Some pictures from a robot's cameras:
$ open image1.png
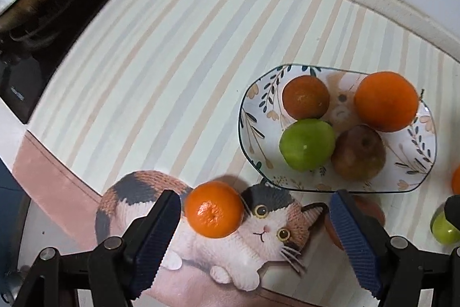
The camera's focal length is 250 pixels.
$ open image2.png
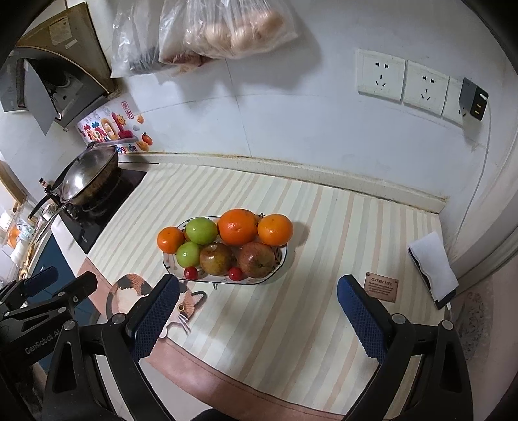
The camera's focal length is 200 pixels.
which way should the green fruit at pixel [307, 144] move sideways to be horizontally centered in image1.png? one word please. left
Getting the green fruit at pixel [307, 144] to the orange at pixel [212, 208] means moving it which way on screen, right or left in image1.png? left
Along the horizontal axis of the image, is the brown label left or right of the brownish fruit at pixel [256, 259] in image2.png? right
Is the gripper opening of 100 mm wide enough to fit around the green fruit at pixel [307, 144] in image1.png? yes
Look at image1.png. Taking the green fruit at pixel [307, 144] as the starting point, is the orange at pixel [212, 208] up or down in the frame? down
